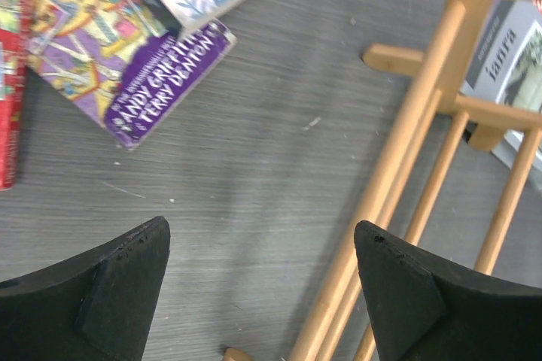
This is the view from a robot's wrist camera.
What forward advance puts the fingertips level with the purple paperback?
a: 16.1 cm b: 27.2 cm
a: 16.1 cm
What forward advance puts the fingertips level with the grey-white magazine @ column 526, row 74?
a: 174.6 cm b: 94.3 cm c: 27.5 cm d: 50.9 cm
c: 27.5 cm
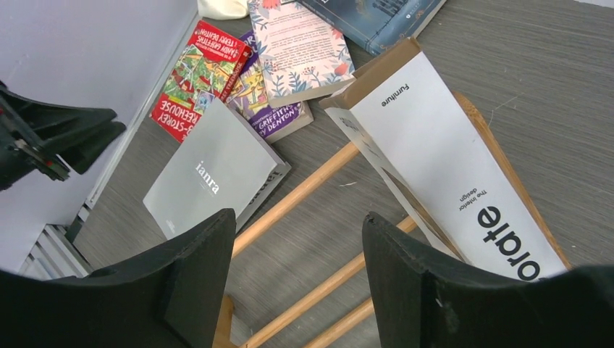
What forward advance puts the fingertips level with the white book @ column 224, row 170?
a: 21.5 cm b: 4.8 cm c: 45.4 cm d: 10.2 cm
a: 21.5 cm
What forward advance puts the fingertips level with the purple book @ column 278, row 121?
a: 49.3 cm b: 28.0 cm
b: 28.0 cm
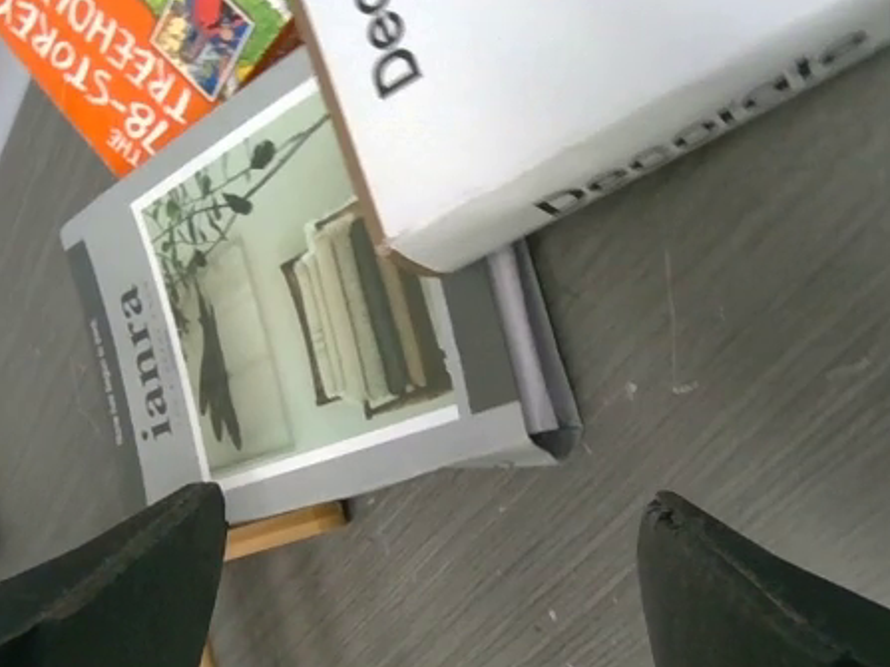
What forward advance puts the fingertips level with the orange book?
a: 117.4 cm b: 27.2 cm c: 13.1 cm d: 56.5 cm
b: 27.2 cm
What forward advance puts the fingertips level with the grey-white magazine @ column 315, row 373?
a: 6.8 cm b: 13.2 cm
b: 13.2 cm
